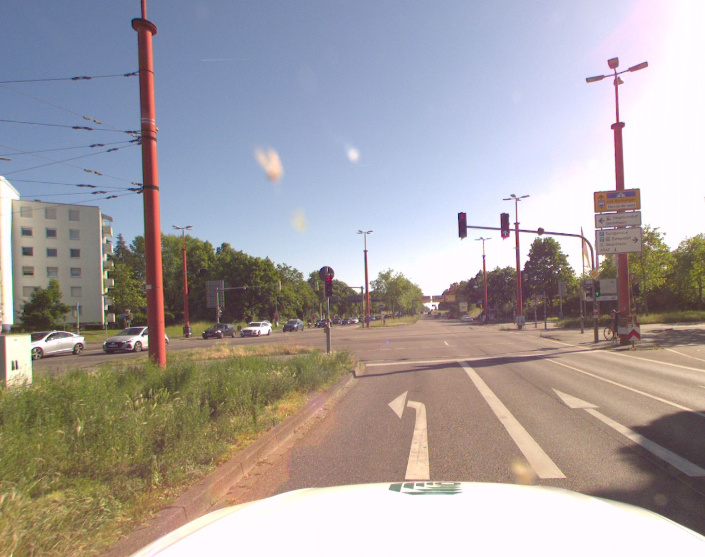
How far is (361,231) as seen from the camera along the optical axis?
58669 millimetres

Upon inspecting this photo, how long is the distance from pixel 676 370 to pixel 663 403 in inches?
187

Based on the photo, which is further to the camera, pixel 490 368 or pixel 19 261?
pixel 19 261

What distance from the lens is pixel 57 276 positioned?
7112 cm

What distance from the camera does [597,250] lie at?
18750 millimetres

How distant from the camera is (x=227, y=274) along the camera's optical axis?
78.8 meters

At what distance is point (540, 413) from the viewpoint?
243 inches

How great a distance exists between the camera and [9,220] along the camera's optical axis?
227 ft

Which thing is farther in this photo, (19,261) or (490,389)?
(19,261)

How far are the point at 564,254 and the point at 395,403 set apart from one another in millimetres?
74990

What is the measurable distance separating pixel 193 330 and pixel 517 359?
2327 inches

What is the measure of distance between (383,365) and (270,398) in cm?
716

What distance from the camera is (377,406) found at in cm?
732

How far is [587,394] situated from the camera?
7486 millimetres

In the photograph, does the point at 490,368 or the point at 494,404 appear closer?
the point at 494,404

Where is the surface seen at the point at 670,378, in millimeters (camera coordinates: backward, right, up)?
(-8773, 7135, -2178)

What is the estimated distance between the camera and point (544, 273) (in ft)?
225

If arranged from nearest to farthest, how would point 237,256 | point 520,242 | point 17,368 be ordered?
1. point 17,368
2. point 520,242
3. point 237,256

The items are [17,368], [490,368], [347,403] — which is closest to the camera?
[347,403]

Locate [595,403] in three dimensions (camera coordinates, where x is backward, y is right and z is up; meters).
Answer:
(-6.74, 4.09, -2.05)

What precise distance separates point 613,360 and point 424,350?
27.0 ft

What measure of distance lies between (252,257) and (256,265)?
215 cm

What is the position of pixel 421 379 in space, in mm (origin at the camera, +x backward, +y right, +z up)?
(-10113, 1678, -2354)
